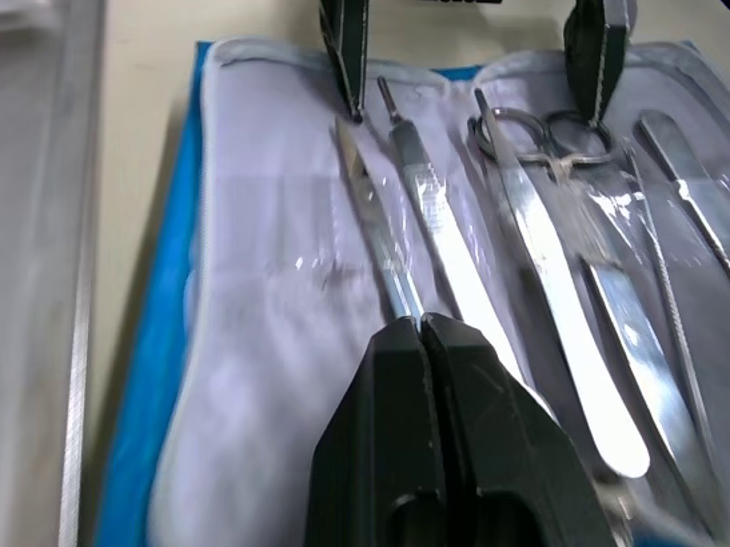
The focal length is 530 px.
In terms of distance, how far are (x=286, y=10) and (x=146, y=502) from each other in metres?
0.200

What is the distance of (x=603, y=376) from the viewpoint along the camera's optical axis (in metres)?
0.109

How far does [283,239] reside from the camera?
13.3cm

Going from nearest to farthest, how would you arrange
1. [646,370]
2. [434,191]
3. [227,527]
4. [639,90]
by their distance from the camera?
[227,527], [646,370], [434,191], [639,90]

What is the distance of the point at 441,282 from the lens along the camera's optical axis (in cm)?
12.3

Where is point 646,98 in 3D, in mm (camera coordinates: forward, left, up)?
(175, -95, 59)

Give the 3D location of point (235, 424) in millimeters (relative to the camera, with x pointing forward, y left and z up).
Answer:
(101, 25, -29)

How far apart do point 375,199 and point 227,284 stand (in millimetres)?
44

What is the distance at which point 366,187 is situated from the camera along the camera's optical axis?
5.58 inches

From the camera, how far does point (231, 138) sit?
0.498 ft

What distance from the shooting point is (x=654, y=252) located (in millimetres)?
133

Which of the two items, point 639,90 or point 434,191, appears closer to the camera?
point 434,191

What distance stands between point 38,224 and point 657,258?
0.175 m

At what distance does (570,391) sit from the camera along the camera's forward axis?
109 millimetres

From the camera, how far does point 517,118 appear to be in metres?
0.170

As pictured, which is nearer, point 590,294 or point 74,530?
point 74,530

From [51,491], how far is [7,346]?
0.153ft

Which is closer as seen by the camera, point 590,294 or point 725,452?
point 725,452

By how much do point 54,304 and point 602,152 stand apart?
0.163 metres

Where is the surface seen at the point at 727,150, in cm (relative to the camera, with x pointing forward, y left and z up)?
(15.7, -11.1, 3.8)

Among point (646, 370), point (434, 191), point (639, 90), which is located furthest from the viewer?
point (639, 90)

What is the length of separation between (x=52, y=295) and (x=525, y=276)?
122 millimetres

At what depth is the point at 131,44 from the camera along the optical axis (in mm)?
212
